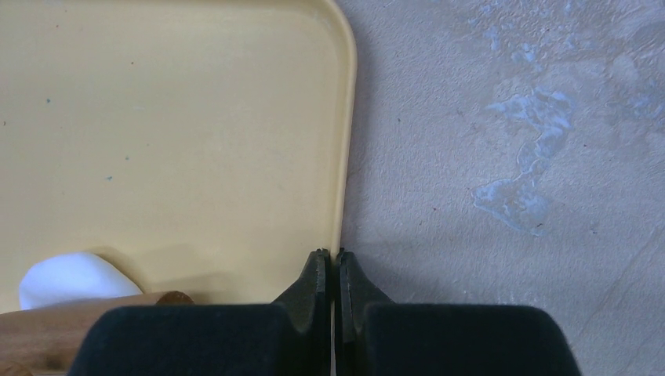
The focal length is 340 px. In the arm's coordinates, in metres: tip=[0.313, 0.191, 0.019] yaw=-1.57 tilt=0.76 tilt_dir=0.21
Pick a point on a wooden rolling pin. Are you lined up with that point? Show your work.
Wooden rolling pin: pixel (42, 332)
Where the gripper would land, going straight down: (336, 249)
Error right in the picture ≈ -0.112 m
Error up in the picture ≈ -0.029 m
Picture right, in the arm's axes = (cos(yaw), sin(yaw)) = (cos(-1.57), sin(-1.57)) = (0.001, -1.000)
Picture up, in the arm's axes = (-sin(yaw), cos(yaw)) = (1.000, 0.001)
Move = error right × picture right + error up × picture up = -0.112 × (0.001, -1.000) + (-0.029) × (1.000, 0.001) = (-0.029, 0.112) m
Goal = tip + move = (0.313, 0.191) + (-0.029, 0.112) = (0.284, 0.303) m
Distance to move = √((-0.029)² + 0.112²) = 0.116 m
Lined up (within 0.02 m)? 0.116 ≥ 0.02, so no
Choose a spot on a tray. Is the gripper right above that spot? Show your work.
Tray: pixel (176, 101)
Where the gripper would land, going straight down: (336, 249)
Error right in the picture ≈ -0.075 m
Error up in the picture ≈ 0.068 m
Picture right, in the arm's axes = (cos(yaw), sin(yaw)) = (cos(-1.57), sin(-1.57)) = (0.001, -1.000)
Picture up, in the arm's axes = (-sin(yaw), cos(yaw)) = (1.000, 0.001)
Move = error right × picture right + error up × picture up = -0.075 × (0.001, -1.000) + 0.068 × (1.000, 0.001) = (0.068, 0.075) m
Goal = tip + move = (0.313, 0.191) + (0.068, 0.075) = (0.381, 0.266) m
Distance to move = √(0.068² + 0.075²) = 0.101 m
Lined up (within 0.02 m)? 0.101 ≥ 0.02, so no
